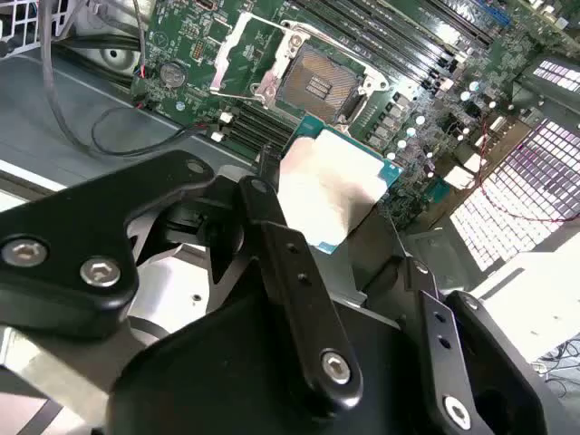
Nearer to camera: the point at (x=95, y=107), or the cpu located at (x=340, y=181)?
Closer: the cpu located at (x=340, y=181)

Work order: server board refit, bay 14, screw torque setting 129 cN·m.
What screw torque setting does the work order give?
129 cN·m

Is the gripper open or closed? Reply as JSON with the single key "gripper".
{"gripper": "open"}

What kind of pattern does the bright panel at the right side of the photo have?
A grid pattern

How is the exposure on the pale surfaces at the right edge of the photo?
Overexposed, washed out to white

